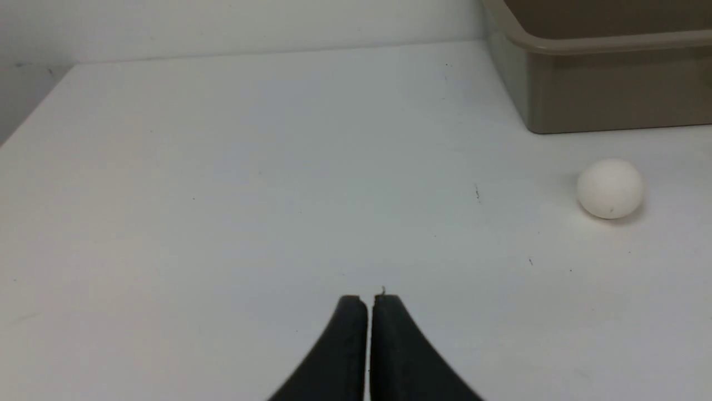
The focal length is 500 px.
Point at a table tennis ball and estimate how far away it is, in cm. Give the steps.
Position in the image: (612, 187)
Endpoints: (611, 159), (611, 218)
Size in the image = 218 − 159 = 59 px
True size ≈ 3.9 cm
Depth = focal length × true size ÷ size in the image = 500 × 3.9 ÷ 59 = 33.1 cm
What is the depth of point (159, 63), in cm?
53.9
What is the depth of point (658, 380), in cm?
25.5
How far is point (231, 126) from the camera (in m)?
0.441
